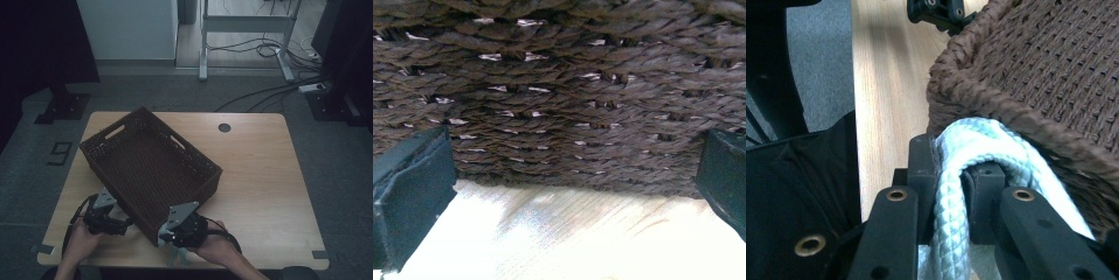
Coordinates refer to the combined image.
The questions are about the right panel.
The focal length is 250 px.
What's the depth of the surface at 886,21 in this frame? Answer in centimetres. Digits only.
28.3
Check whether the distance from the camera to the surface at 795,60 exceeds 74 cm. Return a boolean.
True
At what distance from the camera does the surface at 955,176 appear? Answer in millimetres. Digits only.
79
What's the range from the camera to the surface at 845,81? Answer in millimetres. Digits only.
1037
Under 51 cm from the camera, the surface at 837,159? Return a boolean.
True
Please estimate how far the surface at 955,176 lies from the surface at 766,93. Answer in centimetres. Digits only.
37.2
